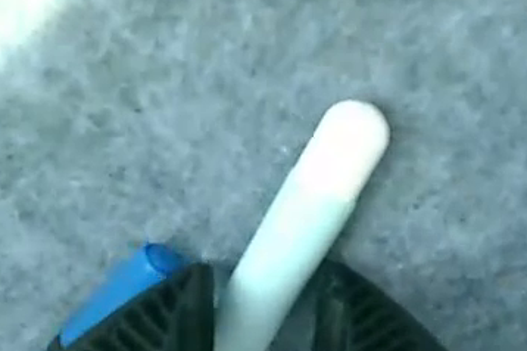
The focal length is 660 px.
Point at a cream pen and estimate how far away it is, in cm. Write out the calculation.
Pixel: (309, 190)
Opposite edges: (226, 287), (283, 319)
Apparent size = sqrt((283 - 226)**2 + (319 - 287)**2) = 65 px
True size ~ 1.1 cm
Distance from the camera = focal length * true size / apparent size = 660 * 1.1 / 65 = 11.2 cm
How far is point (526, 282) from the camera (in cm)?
12.3
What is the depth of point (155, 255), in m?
0.118
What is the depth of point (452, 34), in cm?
10.5
